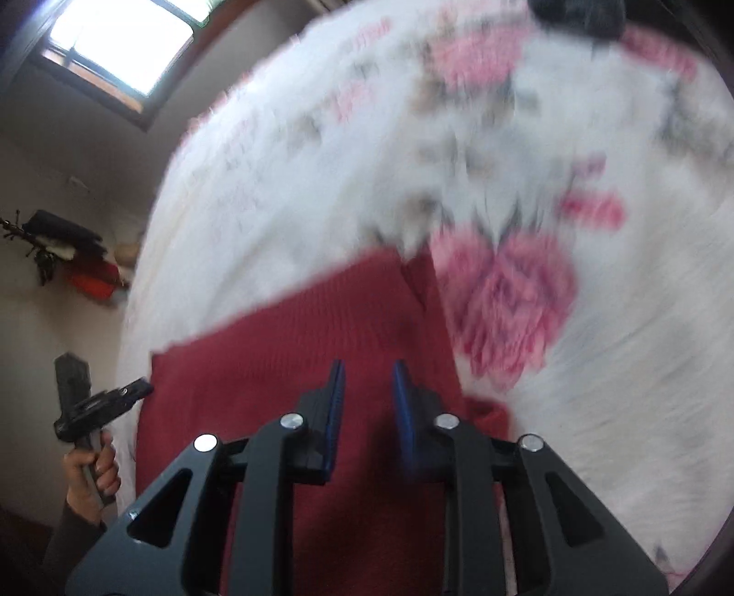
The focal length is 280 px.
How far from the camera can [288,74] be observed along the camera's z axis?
0.491 m

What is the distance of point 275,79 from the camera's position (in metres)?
0.530

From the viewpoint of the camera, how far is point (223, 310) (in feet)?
0.976

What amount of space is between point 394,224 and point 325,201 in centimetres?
9.3

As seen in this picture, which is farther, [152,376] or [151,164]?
[151,164]

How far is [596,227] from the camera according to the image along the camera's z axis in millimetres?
101

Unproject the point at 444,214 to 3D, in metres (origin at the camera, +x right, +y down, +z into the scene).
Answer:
(0.045, -0.052, 0.160)

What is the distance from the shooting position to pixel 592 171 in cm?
10.5

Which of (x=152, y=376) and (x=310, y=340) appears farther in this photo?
(x=152, y=376)

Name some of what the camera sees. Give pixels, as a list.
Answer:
- coat rack [69,247]
- dark garment [578,14]
- window [119,50]

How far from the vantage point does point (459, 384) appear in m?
0.125

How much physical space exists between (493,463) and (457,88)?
0.871 feet

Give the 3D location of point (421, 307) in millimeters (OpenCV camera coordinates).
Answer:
(28, 5, 153)

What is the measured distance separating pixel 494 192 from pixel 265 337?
0.653 ft

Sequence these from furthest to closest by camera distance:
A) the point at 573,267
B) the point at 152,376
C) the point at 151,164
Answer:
the point at 151,164 → the point at 152,376 → the point at 573,267

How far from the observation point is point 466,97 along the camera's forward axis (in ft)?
0.576

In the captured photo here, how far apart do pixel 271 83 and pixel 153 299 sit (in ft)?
2.030

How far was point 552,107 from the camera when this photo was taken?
12.6 centimetres
